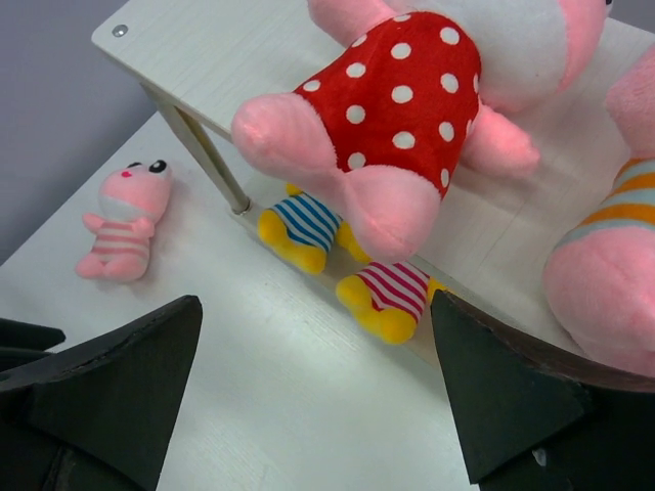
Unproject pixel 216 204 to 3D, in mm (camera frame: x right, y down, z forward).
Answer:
(-179, -70, 639)

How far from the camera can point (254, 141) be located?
149 mm

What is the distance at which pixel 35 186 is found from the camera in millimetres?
655

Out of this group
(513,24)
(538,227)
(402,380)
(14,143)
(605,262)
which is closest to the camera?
(605,262)

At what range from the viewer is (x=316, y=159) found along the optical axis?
16.0 centimetres

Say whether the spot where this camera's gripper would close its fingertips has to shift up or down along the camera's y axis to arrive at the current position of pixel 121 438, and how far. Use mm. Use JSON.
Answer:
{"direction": "down", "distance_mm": 24}

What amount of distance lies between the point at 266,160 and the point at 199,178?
1.795 feet

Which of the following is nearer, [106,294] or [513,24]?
[513,24]

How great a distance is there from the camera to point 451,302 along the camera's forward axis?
0.413 feet

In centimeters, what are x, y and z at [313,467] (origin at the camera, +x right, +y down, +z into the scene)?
(-1.9, 26.5, 48.4)

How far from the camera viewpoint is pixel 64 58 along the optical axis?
0.586 m

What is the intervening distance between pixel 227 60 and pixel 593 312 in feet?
0.819

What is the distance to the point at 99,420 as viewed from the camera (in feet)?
0.273

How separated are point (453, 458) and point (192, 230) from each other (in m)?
0.477

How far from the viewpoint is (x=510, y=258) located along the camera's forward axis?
0.629 feet

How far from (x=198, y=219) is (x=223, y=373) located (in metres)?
0.242

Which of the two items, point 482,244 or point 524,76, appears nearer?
point 524,76

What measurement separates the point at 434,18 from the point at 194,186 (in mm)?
560

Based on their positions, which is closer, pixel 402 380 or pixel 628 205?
pixel 628 205

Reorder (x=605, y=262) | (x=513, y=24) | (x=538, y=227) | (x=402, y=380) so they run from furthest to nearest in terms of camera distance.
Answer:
(x=402, y=380), (x=538, y=227), (x=513, y=24), (x=605, y=262)

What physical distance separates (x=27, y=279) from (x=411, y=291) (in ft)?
1.959

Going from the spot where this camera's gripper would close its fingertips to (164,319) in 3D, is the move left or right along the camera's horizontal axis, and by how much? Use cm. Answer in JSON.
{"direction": "left", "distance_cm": 4.2}

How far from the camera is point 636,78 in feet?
0.401

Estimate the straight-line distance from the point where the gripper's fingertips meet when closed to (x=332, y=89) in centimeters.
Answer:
8.4

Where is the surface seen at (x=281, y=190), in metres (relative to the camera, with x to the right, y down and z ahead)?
(-0.066, -0.080, 0.560)

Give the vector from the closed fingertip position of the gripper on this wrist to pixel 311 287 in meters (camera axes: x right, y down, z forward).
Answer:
(-0.020, 0.036, 0.421)

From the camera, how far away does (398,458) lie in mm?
477
